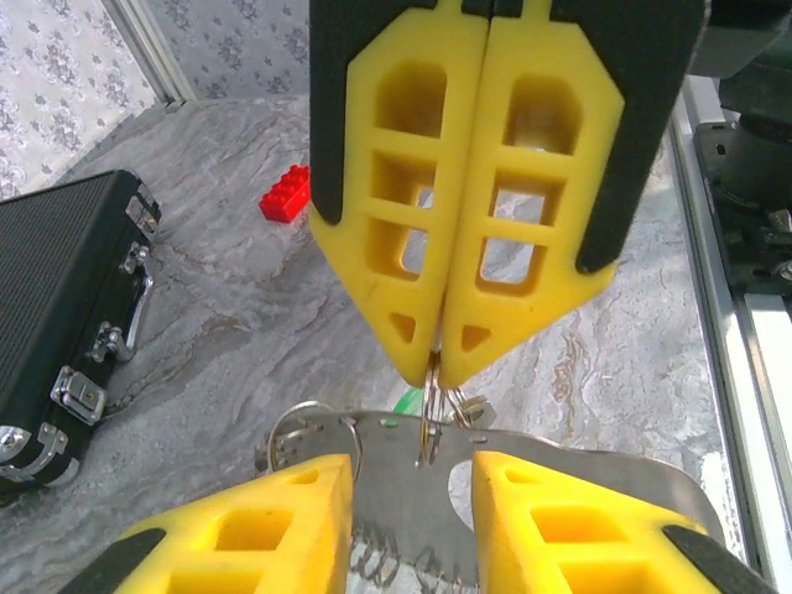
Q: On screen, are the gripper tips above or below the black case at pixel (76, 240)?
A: Below.
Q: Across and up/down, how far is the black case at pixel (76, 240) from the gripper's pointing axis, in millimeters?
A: 272 millimeters to the left; 56 millimeters down.
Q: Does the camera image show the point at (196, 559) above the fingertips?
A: No.
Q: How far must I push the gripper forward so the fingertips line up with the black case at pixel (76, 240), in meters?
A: ~0.303 meters.
